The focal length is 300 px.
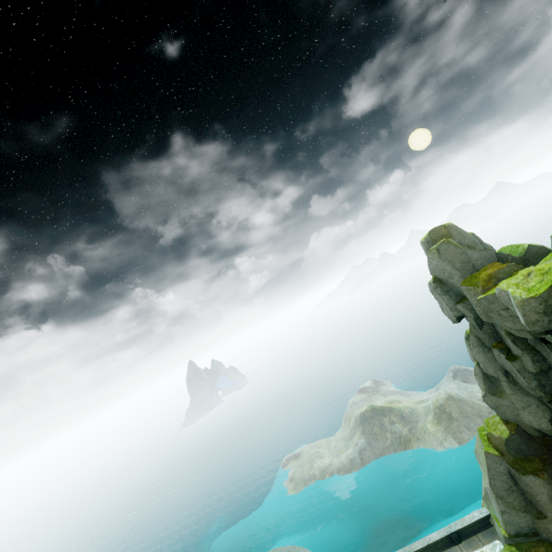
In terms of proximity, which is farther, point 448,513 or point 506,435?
point 448,513

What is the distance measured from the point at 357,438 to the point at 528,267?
179 feet

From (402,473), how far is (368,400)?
70.3 ft

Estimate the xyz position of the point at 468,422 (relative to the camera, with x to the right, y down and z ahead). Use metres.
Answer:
(31.27, 23.82, 48.93)

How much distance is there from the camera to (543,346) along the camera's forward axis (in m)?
14.9

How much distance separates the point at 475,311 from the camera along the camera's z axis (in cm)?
1857

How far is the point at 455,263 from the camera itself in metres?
18.6

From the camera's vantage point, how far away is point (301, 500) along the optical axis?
55.8 metres

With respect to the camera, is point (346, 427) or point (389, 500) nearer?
point (389, 500)

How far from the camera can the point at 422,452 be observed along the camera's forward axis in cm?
5075

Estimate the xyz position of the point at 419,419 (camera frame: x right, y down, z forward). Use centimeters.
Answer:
(2612, 2622, 5469)

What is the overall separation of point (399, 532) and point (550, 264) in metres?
50.2

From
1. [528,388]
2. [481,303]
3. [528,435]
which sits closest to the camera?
[481,303]

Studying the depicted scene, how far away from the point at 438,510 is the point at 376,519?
9.87 metres

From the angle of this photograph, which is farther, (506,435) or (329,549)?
(329,549)

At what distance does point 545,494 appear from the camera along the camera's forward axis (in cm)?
1857

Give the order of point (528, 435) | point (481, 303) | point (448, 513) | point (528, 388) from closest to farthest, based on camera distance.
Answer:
point (481, 303) < point (528, 388) < point (528, 435) < point (448, 513)

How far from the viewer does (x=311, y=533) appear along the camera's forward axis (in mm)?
47393

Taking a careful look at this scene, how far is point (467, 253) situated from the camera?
723 inches

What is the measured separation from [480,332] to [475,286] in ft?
14.4

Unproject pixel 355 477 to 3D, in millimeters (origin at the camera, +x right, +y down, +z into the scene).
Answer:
(14326, 36421, 53871)

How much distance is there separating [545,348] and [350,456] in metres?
51.9

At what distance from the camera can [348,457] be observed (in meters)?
56.8
